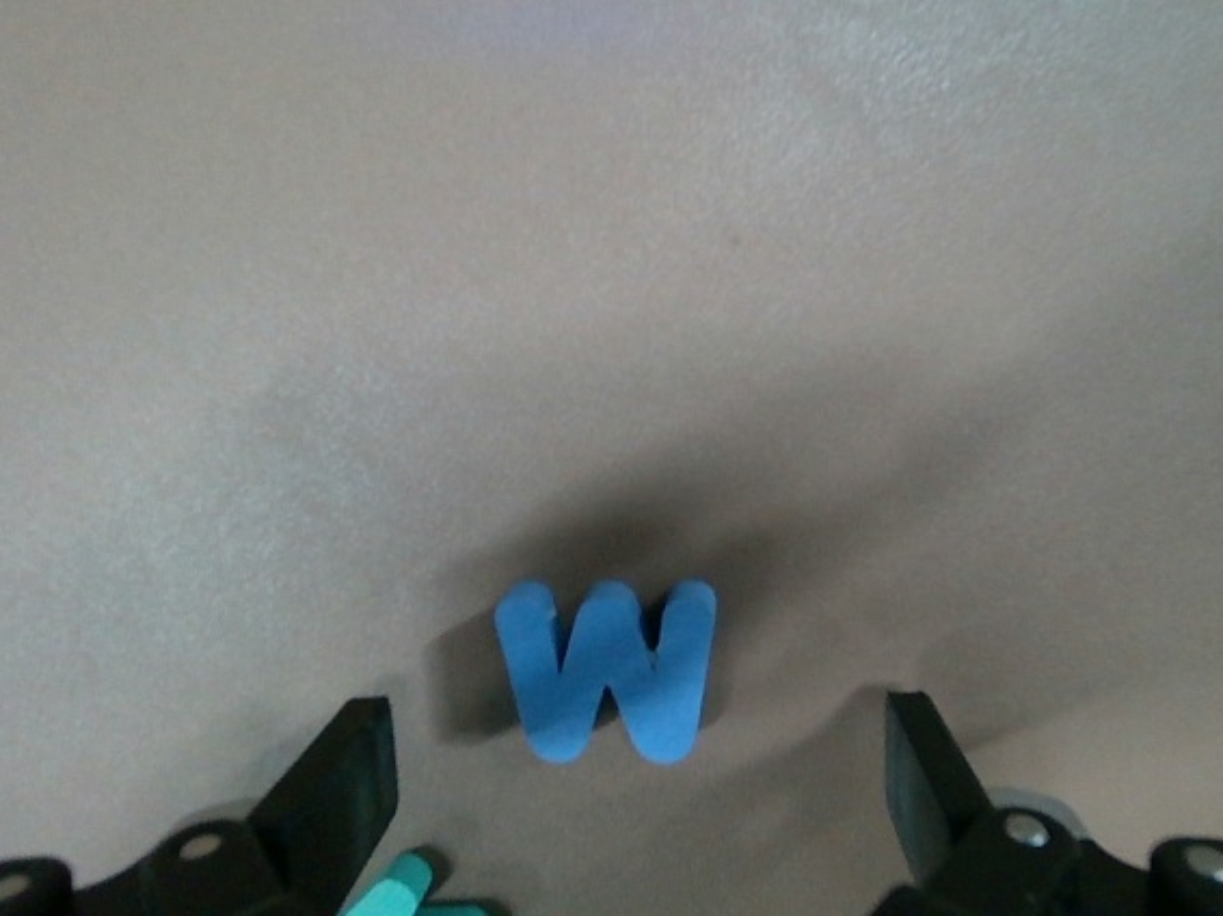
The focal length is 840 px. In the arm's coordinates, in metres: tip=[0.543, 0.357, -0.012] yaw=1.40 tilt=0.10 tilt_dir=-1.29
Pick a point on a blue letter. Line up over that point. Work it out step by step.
Blue letter: at (558, 688)
Where the gripper would land: (640, 704)
Error right in the image ≈ -0.011 m
Error up in the image ≈ 0.012 m
Image right, in the arm's axes = (cos(yaw), sin(yaw)) = (cos(1.40), sin(1.40)) = (0.170, 0.985)
Image up, in the arm's axes = (-sin(yaw), cos(yaw)) = (-0.985, 0.170)
Move = error right × image right + error up × image up = -0.011 × (0.170, 0.985) + 0.012 × (-0.985, 0.170) = (-0.014, -0.009) m
New position = tip + move = (0.543, 0.357) + (-0.014, -0.009) = (0.529, 0.348) m
Distance to move = √((-0.014)² + (-0.009)²) = 0.017 m
Lined up already (within 0.02 m)? 0.017 < 0.02, so yes
